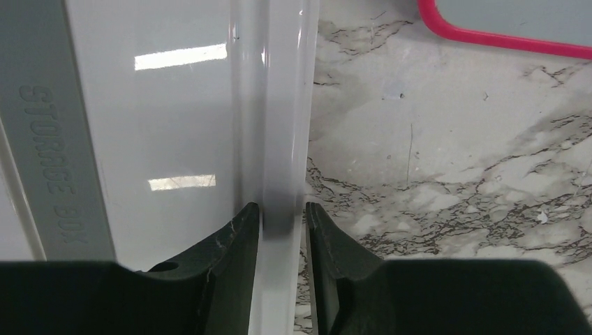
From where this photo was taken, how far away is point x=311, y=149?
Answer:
15.3 cm
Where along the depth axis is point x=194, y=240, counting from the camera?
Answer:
15.6 cm
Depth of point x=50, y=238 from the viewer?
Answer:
14.9 cm
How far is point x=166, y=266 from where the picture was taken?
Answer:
7.3 cm
